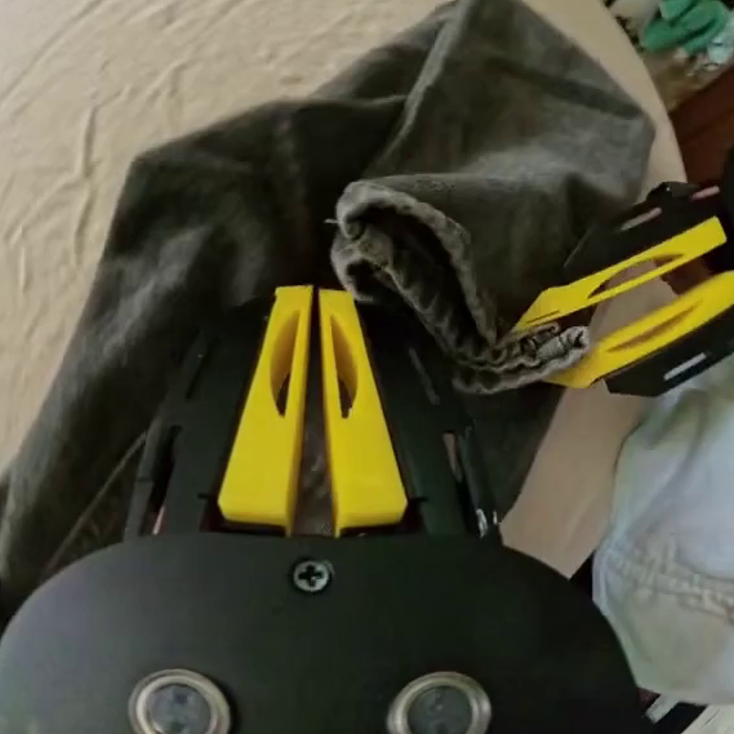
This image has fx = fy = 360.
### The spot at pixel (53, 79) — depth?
Depth: 19.6 cm.

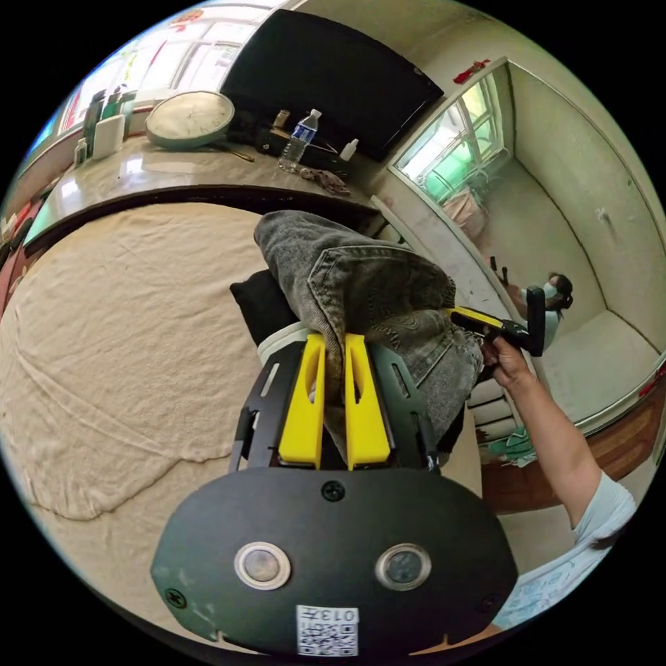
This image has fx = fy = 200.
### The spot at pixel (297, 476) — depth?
Depth: 4.9 cm.

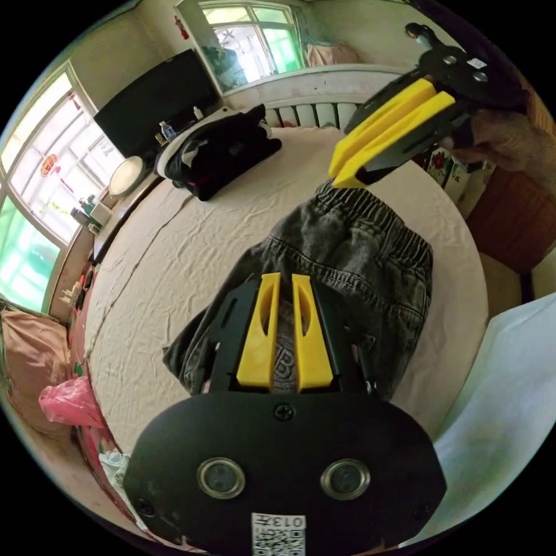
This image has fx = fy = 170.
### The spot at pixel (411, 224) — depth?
Depth: 33.6 cm.

